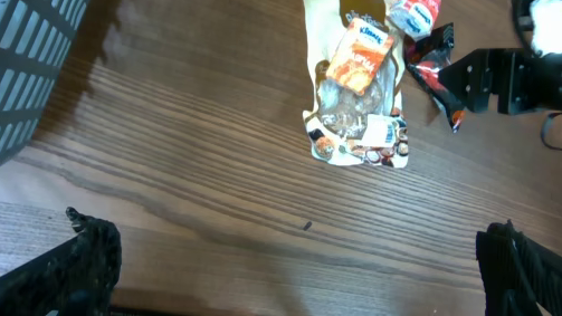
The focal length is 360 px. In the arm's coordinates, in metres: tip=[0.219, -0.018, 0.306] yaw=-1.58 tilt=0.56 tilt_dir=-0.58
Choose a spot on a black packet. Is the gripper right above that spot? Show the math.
Black packet: pixel (428, 53)
Going straight down, the gripper lands at: (206, 146)
Offset right in the image ≈ 0.274 m
Offset up in the image ≈ 0.119 m
Image right, in the arm's axes = (cos(yaw), sin(yaw)) = (cos(-1.58), sin(-1.58)) = (-0.009, -1.000)
Image up, in the arm's axes = (-sin(yaw), cos(yaw)) = (1.000, -0.009)
Move = offset right × image right + offset up × image up = 0.274 × (-0.009, -1.000) + 0.119 × (1.000, -0.009) = (0.117, -0.275) m
Goal = tip + move = (0.219, -0.018) + (0.117, -0.275) = (0.336, -0.293) m
Length of the move = √(0.117² + (-0.275)²) = 0.299 m
Lined up (within 0.02 m)? 0.299 ≥ 0.02, so no
